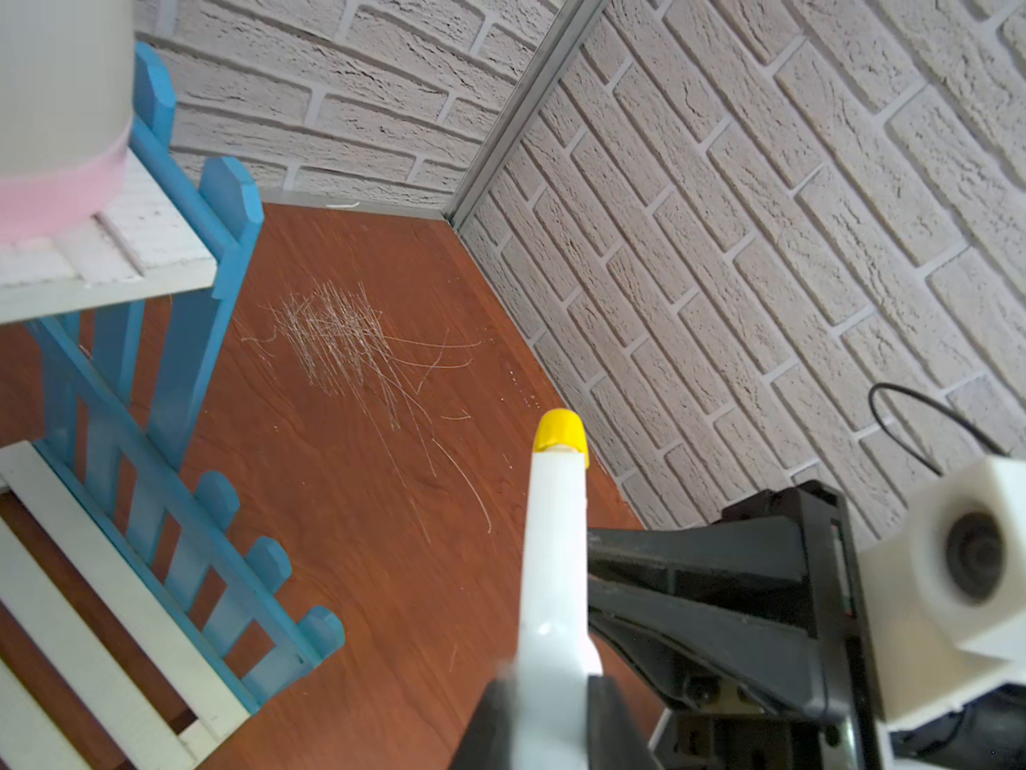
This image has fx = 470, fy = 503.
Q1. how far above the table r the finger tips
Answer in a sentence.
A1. The tips are 321 mm up.

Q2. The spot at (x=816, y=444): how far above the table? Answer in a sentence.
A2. It's 250 mm up.

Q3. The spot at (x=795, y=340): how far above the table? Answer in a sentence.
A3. Its height is 299 mm.

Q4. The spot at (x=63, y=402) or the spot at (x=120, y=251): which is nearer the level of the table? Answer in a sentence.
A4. It's the spot at (x=63, y=402).

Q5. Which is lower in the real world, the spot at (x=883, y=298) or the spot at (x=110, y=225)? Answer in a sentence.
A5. It's the spot at (x=110, y=225).

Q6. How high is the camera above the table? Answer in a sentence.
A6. The camera is at 404 mm.

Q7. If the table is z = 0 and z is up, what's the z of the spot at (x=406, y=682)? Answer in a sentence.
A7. It's 0 mm up.

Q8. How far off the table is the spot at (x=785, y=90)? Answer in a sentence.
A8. It's 433 mm up.

